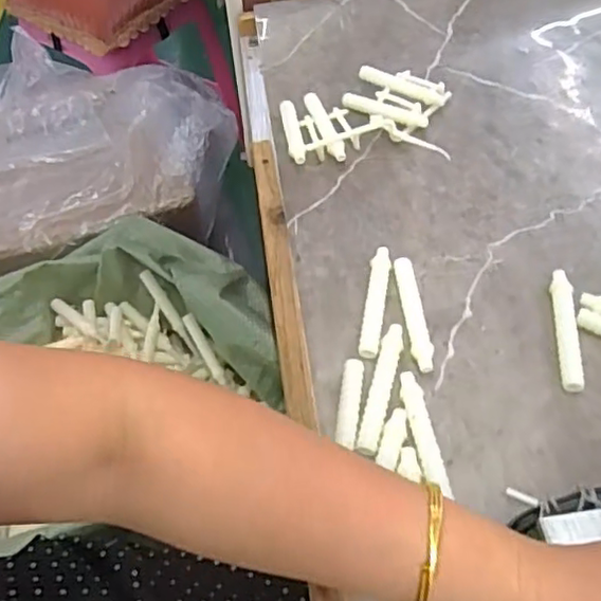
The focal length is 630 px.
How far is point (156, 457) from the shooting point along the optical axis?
31.3 cm

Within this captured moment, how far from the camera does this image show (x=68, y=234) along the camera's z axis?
0.842 meters

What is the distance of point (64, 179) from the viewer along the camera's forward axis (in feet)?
2.899

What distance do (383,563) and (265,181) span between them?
32.8 cm

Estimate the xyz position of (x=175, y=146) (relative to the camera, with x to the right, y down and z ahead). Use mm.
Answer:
(-172, -219, 849)

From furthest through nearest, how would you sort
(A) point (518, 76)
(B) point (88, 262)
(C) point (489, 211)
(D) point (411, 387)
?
(B) point (88, 262) → (A) point (518, 76) → (C) point (489, 211) → (D) point (411, 387)

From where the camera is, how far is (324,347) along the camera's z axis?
48.6cm

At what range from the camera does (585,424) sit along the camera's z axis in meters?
0.449

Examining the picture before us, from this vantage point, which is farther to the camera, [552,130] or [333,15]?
[333,15]

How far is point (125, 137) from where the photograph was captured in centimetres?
87.8

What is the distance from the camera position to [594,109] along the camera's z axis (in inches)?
24.04

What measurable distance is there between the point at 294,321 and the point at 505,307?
0.540ft

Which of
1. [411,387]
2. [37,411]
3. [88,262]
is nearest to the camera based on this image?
[37,411]

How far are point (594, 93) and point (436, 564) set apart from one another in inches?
20.27

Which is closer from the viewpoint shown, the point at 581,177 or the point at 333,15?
the point at 581,177

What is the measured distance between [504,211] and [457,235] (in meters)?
0.053

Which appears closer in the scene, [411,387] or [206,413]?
[206,413]

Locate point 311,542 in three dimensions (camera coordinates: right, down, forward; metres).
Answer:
(0.005, 0.105, 0.319)

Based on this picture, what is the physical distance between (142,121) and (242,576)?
59.6 cm

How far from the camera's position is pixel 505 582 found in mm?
308

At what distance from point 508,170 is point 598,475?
273mm

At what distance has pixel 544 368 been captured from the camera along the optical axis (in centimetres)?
47.2

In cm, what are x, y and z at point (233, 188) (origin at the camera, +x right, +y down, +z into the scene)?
(-15.3, -26.9, 143.4)
